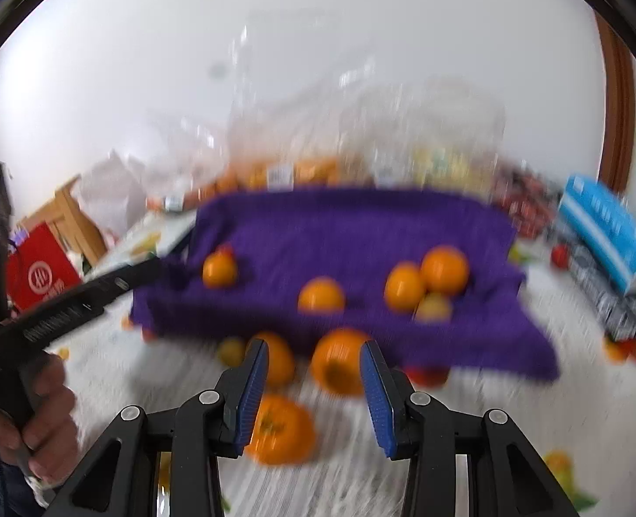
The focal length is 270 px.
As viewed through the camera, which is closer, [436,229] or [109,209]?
[436,229]

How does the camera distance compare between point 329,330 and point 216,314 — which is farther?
point 216,314

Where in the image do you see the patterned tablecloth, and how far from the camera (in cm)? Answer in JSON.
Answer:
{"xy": [308, 497], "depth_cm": 10.6}

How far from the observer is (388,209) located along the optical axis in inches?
12.37

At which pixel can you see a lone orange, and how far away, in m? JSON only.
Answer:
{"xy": [321, 295], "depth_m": 0.191}

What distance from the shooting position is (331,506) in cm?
10.1

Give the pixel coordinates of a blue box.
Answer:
(606, 232)

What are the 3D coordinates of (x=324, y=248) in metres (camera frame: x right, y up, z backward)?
(0.007, 0.011, -0.283)

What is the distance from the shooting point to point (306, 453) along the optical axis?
11.4cm

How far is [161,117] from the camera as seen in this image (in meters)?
0.31

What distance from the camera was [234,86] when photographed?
0.44 metres

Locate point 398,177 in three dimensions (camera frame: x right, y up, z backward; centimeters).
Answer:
(10.2, 10.4, -32.2)

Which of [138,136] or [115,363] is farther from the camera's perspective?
[138,136]

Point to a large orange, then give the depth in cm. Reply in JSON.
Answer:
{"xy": [338, 361], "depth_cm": 14.5}

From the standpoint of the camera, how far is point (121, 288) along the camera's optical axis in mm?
134

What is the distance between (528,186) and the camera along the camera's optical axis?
0.27 meters

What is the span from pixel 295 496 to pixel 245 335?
0.394 feet

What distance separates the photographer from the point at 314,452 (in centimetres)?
13.0

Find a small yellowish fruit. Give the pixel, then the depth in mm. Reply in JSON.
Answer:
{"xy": [232, 351], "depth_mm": 175}

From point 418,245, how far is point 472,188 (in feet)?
0.34

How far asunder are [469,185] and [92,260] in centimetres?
111.0

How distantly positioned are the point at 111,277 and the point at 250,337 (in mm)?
109
